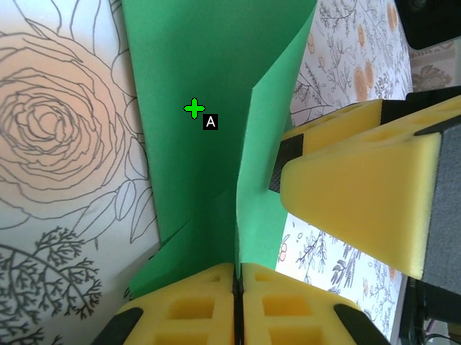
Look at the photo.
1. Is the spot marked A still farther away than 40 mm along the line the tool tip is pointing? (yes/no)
No
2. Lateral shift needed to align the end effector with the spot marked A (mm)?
Left by 14 mm
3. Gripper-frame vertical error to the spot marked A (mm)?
Up by 51 mm
